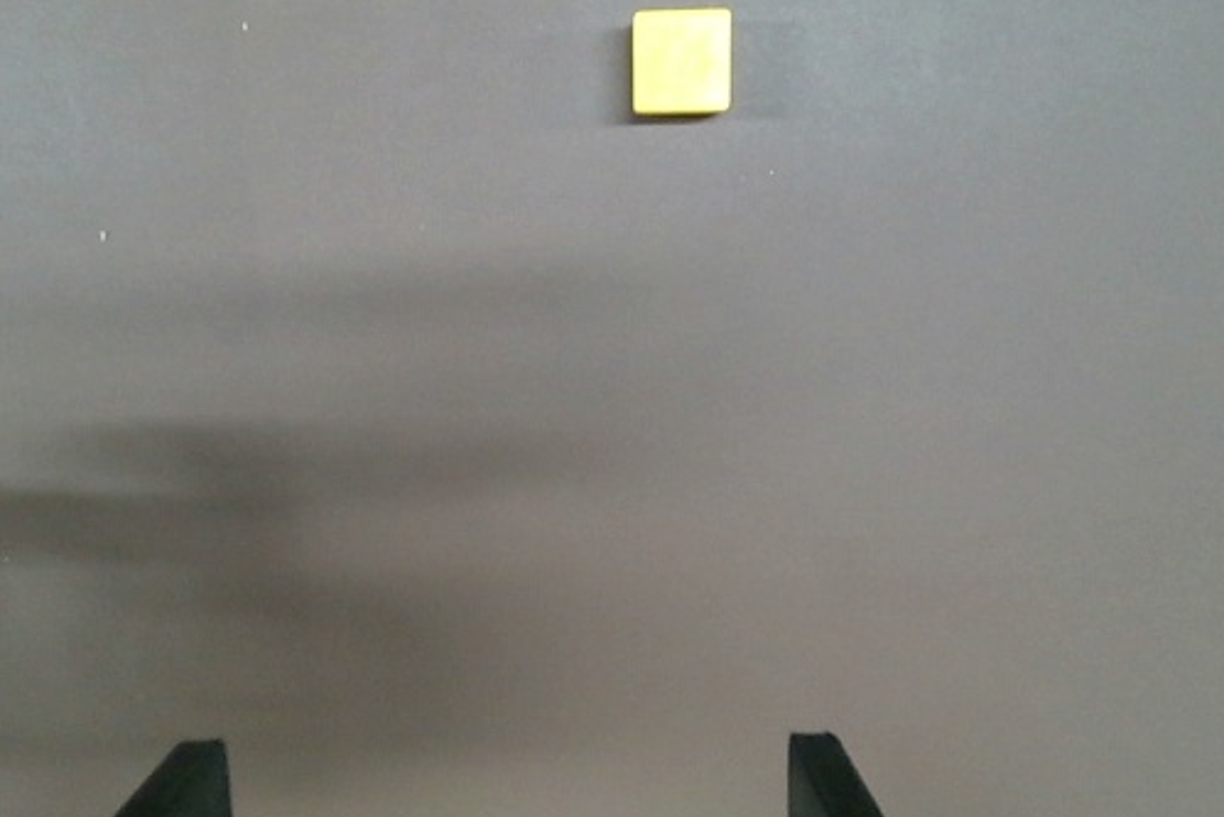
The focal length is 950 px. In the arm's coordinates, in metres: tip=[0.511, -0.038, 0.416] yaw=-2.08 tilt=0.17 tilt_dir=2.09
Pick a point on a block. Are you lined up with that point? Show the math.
Block: at (678, 45)
Going straight down, the gripper lands at: (608, 325)
Error right in the picture ≈ 0.037 m
Error up in the picture ≈ 0.153 m
Picture right, in the arm's axes = (cos(yaw), sin(yaw)) = (cos(-2.08), sin(-2.08)) = (-0.487, -0.873)
Picture up, in the arm's axes = (-sin(yaw), cos(yaw)) = (0.873, -0.487)
Move = error right · picture right + error up · picture up = 0.037 · (-0.487, -0.873) + 0.153 · (0.873, -0.487) = (0.116, -0.107) m
New position = tip + move = (0.511, -0.038) + (0.116, -0.107) = (0.627, -0.145) m
Distance to move = √(0.116² + (-0.107)²) = 0.158 m
Lined up (within 0.02 m)? 0.158 ≥ 0.02, so no
